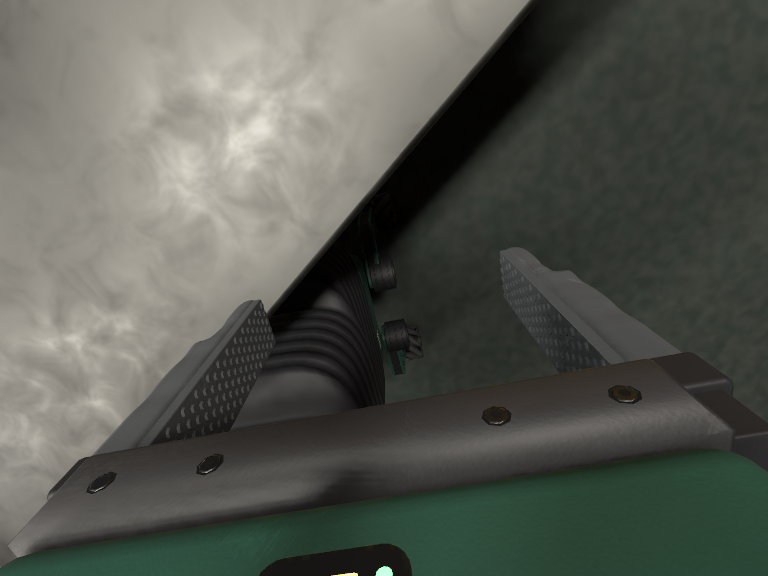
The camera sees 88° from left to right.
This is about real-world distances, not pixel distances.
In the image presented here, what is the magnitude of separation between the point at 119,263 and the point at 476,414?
481 mm

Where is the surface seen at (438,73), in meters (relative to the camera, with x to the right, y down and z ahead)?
(0.050, -0.198, 0.366)

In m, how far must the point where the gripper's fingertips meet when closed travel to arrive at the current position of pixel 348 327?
0.540

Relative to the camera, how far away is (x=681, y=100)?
3.774 ft

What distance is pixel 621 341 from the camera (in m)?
0.094

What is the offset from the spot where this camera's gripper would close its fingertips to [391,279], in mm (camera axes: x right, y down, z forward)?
(21, -28, 868)

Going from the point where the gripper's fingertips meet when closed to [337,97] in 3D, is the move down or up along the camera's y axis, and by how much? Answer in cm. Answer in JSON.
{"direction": "up", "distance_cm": 18.5}

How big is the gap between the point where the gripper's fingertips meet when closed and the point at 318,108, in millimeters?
268

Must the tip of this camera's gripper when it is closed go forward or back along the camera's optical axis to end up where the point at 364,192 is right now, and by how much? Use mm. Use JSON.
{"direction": "forward", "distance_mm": 220}

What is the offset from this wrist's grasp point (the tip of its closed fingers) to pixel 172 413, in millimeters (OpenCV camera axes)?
(-58, 30, -76)

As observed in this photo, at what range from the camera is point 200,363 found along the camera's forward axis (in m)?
0.133

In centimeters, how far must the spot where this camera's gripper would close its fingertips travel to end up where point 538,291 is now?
7.5

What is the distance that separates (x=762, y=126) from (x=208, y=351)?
5.406 ft

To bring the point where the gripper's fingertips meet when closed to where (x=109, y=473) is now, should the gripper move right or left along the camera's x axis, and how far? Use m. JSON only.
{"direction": "left", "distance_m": 0.050}

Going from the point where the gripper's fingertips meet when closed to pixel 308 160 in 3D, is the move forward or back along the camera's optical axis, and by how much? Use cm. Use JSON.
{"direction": "forward", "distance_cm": 20.9}

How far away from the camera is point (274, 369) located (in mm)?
557

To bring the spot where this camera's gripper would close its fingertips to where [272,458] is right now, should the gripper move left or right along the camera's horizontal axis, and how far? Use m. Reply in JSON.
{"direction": "left", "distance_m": 0.018}

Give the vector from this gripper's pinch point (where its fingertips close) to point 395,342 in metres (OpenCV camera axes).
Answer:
(0.033, 0.149, 0.936)

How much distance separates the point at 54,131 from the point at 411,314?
3.694ft

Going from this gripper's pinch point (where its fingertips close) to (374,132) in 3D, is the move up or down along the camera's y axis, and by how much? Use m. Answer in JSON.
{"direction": "up", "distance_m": 0.156}
